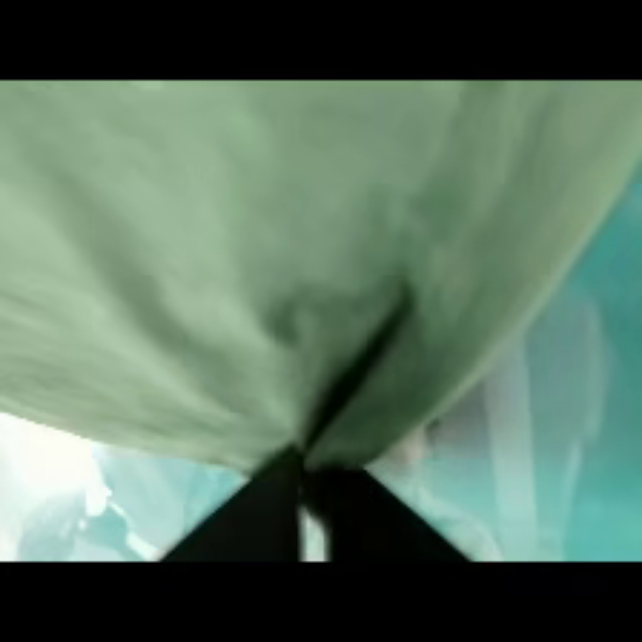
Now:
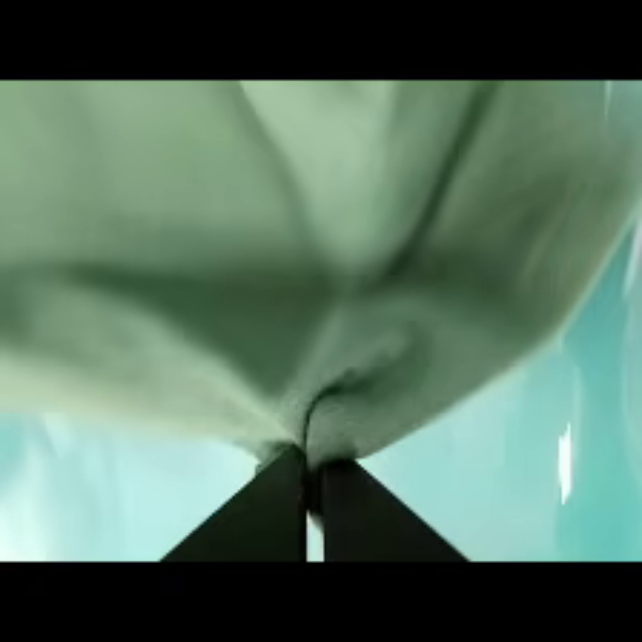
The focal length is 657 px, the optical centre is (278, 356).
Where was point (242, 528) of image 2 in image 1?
on the gripper
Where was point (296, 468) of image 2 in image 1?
on the gripper
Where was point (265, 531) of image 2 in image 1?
on the gripper
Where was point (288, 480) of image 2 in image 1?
on the gripper
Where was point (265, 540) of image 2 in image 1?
on the gripper
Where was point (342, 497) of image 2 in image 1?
on the gripper
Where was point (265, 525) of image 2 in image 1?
on the gripper
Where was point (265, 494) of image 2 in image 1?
on the gripper
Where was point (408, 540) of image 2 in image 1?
on the gripper
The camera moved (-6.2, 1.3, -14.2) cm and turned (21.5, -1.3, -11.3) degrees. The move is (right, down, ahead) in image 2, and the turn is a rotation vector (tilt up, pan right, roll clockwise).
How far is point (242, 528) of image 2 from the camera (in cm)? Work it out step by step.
Match in image 1: it moves with the camera, so can't triangulate
Estimated depth ≈ 11.7 cm
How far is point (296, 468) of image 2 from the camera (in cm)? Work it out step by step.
Match in image 1: it moves with the camera, so can't triangulate
Estimated depth ≈ 14.7 cm
